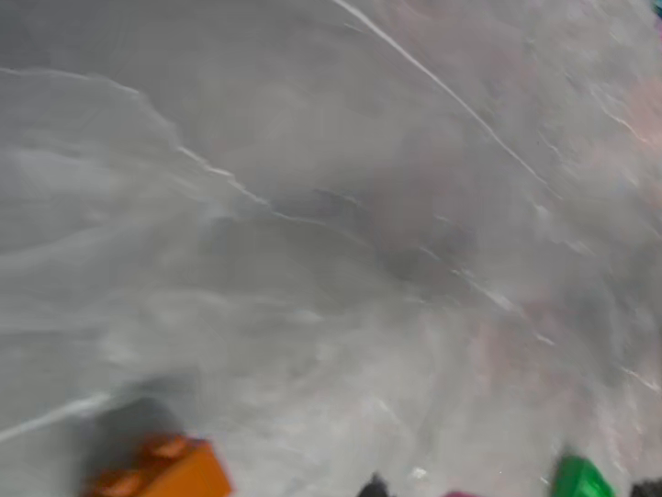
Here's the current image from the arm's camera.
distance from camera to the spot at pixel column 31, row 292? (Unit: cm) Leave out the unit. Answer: 23.6
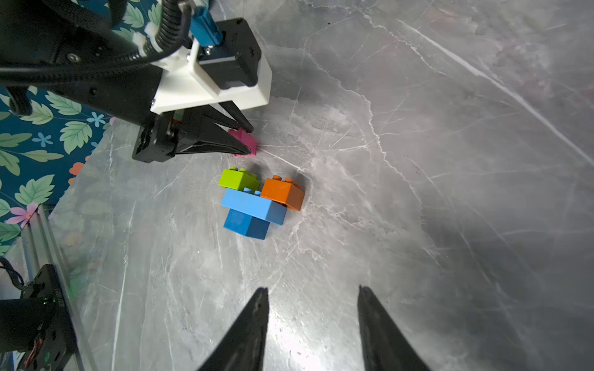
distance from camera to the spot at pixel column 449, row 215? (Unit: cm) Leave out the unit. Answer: 16.6
